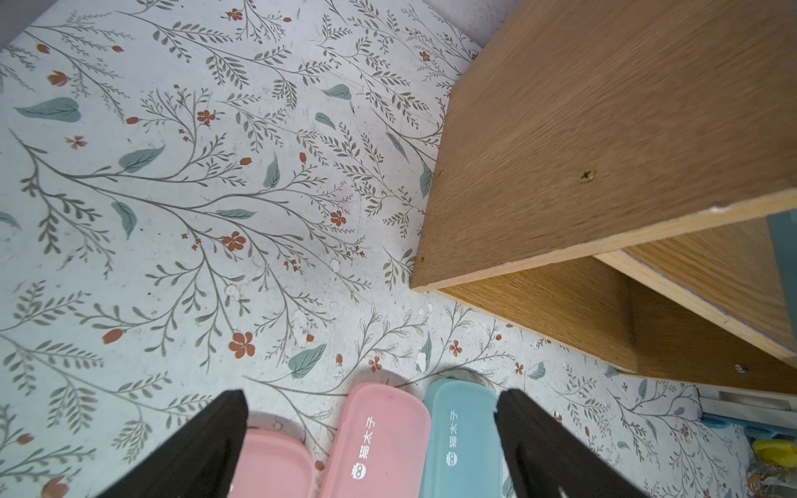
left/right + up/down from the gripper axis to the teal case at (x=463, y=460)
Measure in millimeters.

right 69, down 163

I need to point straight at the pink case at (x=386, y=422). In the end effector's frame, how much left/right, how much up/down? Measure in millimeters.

right 5, down 122

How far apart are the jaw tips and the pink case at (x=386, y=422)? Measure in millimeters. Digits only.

141

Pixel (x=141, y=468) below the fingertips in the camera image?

yes

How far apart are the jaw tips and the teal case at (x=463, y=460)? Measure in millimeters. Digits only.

190

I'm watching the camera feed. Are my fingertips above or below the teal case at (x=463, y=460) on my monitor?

above

